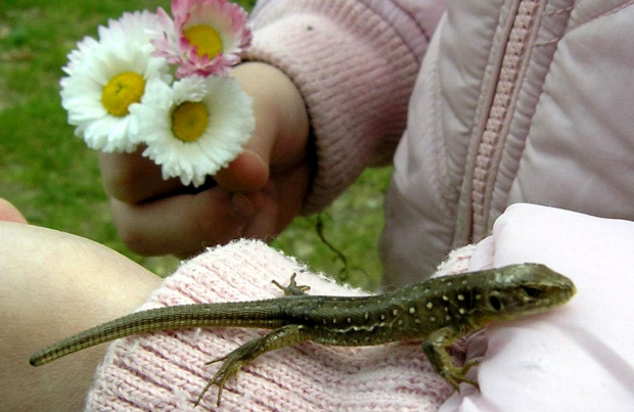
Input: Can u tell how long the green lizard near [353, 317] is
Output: approximately 116 mm
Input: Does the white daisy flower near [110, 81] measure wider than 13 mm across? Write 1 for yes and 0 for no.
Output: 1
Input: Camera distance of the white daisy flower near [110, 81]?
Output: approximately 230 mm
